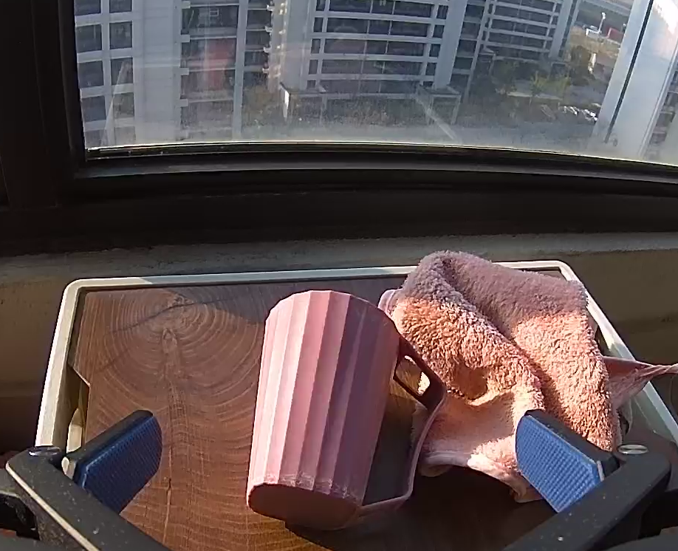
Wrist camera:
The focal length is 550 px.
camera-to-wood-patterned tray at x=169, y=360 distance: 0.334 metres.
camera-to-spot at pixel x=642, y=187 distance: 0.554 metres.
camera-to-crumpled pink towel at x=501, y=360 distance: 0.284 metres.
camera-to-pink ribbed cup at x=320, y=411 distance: 0.245 metres.
